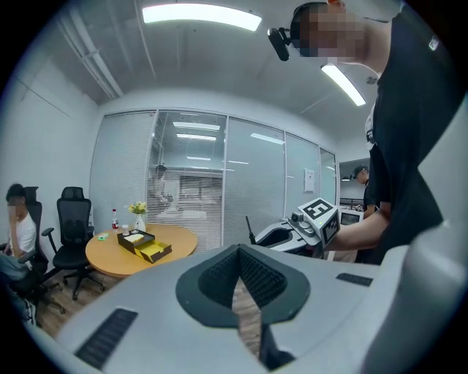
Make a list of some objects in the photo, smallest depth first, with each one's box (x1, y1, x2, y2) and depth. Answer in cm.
1. yellow and black box: [117, 230, 172, 263], 61.7 cm
2. white flower vase: [134, 214, 146, 232], 78.0 cm

